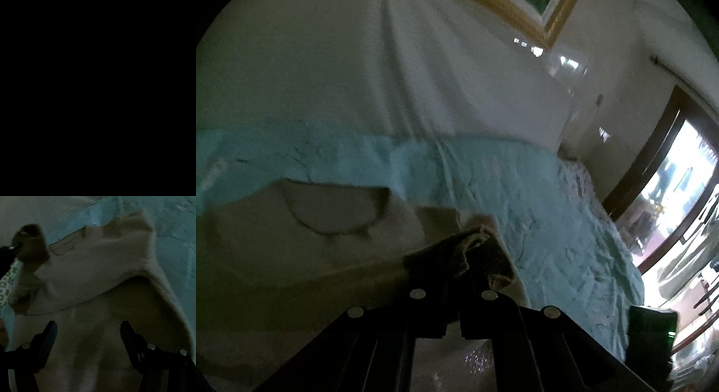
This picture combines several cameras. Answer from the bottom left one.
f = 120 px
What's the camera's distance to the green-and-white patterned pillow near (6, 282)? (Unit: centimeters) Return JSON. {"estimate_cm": 53.3}
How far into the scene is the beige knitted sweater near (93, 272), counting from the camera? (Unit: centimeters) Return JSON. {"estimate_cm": 22.5}
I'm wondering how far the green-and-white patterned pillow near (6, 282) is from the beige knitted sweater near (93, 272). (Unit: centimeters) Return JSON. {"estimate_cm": 60.1}
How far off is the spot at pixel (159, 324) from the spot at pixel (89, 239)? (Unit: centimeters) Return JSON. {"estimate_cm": 26.6}
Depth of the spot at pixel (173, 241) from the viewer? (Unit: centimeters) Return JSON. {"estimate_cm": 16.1}
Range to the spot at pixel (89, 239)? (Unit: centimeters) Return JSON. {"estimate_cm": 29.6}
